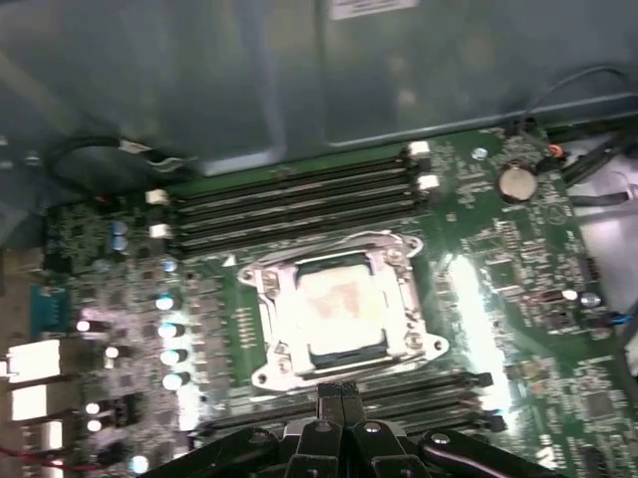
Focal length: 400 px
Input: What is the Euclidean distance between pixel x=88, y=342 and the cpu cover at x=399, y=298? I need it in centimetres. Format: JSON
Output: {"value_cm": 16.8}
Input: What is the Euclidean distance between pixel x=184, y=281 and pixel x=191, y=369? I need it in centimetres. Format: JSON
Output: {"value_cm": 4.8}
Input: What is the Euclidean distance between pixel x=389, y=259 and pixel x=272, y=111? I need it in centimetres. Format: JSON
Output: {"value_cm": 9.7}
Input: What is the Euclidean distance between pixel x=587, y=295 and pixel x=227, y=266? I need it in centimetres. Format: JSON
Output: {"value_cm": 19.8}
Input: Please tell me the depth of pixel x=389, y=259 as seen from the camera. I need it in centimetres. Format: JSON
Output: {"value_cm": 21.4}
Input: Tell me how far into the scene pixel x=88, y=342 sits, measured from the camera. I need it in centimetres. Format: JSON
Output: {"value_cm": 21.1}
